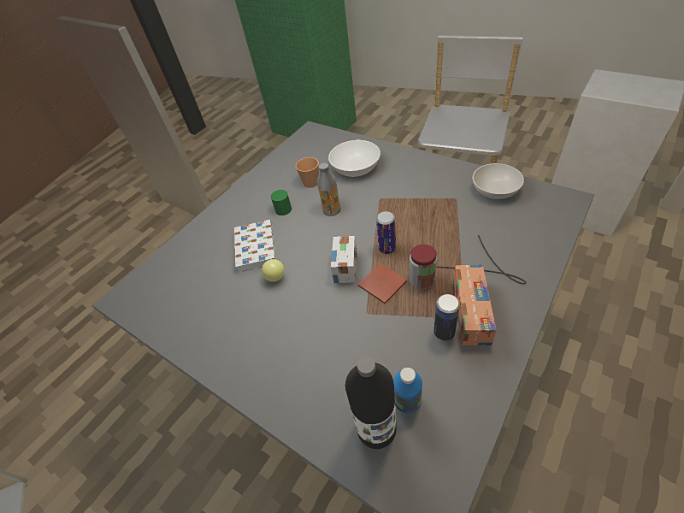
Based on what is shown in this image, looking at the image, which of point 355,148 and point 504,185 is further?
point 355,148

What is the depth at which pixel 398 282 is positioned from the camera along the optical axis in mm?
1151

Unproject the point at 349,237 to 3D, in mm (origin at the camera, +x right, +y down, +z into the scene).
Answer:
(21, -57, 1197)

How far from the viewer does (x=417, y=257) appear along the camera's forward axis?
106.3 cm

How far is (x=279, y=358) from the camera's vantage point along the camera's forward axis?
1.047 metres

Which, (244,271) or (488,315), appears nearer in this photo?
(488,315)

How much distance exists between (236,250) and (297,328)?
0.352 m

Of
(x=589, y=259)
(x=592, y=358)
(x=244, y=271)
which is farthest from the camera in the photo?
(x=589, y=259)

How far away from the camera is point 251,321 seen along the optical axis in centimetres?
113.4

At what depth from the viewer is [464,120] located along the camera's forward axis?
89.93 inches

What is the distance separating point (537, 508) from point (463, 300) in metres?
0.978

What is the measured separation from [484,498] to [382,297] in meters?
0.940

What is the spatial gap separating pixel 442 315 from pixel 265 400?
469mm

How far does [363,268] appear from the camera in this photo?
120.9cm

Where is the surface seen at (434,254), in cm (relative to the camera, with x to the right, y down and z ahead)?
(24.3, -0.6, 106.3)

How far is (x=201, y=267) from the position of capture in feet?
4.246

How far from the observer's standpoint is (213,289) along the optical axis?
48.31 inches

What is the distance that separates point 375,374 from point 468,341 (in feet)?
1.307

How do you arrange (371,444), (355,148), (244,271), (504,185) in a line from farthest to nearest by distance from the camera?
1. (355,148)
2. (504,185)
3. (244,271)
4. (371,444)

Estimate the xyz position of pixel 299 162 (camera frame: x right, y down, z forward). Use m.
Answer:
(-0.153, -0.342, 1.470)

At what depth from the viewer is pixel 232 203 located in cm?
148.5

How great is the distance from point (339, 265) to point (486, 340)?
1.397ft

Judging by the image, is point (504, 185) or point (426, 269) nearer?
point (426, 269)
